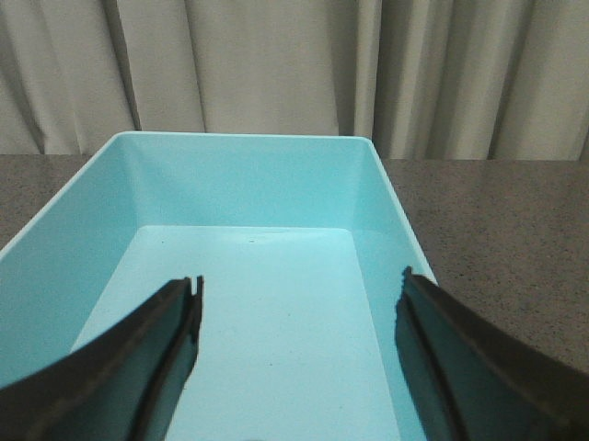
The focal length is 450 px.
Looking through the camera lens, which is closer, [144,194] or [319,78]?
[144,194]

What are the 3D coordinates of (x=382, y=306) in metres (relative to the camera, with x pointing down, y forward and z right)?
(0.077, 0.329, 0.063)

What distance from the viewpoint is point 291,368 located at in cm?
31.5

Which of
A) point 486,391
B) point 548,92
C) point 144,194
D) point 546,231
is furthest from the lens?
point 548,92

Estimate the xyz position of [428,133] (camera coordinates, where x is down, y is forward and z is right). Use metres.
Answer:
(-0.099, 0.671, 0.197)

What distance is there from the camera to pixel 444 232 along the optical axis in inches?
19.13

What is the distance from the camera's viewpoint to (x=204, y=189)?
0.46 m

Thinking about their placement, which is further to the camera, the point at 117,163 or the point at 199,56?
the point at 199,56

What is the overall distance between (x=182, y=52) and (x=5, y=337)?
403mm

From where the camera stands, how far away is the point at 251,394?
0.30m

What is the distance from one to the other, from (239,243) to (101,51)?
1.041ft

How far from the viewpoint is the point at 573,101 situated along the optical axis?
613 mm

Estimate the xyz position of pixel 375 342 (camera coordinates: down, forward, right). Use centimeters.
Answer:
(10.7, 33.9, 6.0)

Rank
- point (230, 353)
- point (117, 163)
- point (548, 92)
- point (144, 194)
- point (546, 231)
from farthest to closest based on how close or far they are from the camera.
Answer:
point (548, 92) > point (546, 231) > point (144, 194) > point (117, 163) > point (230, 353)

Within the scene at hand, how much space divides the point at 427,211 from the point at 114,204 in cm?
33.8

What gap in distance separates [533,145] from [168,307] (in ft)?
2.22

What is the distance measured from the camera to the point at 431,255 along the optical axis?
447 millimetres

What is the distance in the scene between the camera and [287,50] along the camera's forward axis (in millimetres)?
568

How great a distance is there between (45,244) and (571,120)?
2.137 ft

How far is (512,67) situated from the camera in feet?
2.04

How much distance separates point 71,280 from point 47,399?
0.976 ft

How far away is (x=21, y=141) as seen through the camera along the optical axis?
628 mm
